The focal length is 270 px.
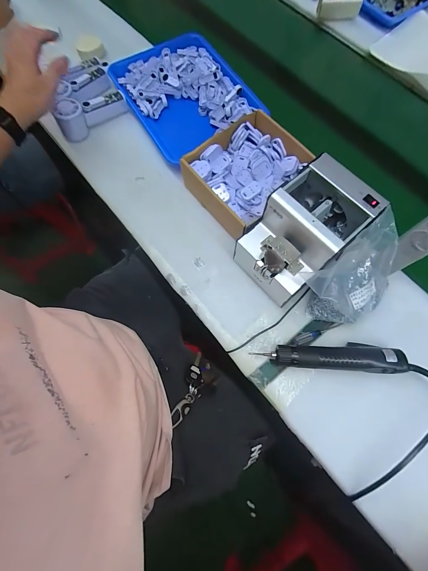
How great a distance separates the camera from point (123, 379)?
0.349 meters

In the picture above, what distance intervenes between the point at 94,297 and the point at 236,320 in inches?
11.71

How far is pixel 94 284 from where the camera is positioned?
60.2 centimetres

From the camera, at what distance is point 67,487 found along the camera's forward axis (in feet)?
0.720

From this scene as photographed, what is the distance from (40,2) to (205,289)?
1013 millimetres

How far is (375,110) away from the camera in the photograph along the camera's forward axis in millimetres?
896

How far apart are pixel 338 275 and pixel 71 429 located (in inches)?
14.89

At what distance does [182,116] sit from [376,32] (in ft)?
2.016

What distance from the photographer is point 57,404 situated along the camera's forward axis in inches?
10.46

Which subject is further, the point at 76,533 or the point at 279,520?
the point at 279,520

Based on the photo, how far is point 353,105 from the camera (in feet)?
3.055

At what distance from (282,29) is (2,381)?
1212 mm

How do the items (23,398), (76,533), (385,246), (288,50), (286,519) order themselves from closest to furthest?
(76,533) < (23,398) < (385,246) < (286,519) < (288,50)

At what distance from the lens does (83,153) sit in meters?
0.587

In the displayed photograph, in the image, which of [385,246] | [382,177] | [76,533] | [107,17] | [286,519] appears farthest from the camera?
[286,519]

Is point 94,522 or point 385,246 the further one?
point 385,246

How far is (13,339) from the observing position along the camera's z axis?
28.0 centimetres

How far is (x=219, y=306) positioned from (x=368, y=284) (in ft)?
0.792

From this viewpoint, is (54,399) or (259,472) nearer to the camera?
(54,399)

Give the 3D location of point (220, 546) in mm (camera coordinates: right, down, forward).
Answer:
(21, 823, 841)

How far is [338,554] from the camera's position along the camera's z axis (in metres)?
0.733

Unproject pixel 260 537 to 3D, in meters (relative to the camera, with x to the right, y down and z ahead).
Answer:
(0.146, 0.791, 0.840)

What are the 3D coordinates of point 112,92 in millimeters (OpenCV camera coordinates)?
(-226, -426, 591)
